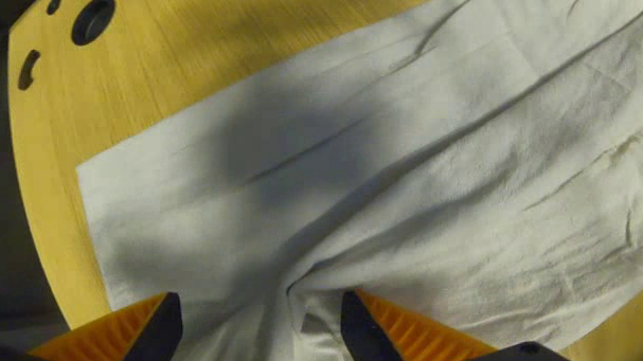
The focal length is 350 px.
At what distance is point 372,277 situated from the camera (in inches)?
5.80

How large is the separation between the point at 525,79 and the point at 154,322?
0.206 metres

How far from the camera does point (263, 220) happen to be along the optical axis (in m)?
0.162

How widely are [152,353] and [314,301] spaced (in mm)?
77

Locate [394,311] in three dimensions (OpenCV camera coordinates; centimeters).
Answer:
(3.2, 6.2, 13.1)

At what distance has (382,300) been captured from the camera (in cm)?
14.1

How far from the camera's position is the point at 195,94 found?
0.177 metres

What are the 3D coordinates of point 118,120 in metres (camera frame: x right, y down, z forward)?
(-0.133, -0.043, 0.190)

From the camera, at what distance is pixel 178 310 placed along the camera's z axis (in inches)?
5.59

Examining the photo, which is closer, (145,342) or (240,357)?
(145,342)

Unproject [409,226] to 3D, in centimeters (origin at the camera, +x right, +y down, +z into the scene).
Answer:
(3.9, 2.3, 14.6)

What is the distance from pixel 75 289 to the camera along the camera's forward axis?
191 mm

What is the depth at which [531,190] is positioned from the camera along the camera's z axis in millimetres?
134

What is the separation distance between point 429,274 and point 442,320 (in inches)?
1.06

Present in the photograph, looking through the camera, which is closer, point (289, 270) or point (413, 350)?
point (413, 350)

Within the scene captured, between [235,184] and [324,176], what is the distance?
0.046m

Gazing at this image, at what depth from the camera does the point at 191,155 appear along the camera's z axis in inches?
6.87

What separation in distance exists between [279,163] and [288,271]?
0.059 metres

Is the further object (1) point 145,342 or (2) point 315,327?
(2) point 315,327

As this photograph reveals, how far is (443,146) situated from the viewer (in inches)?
5.79

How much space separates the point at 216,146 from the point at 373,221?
9.1 cm
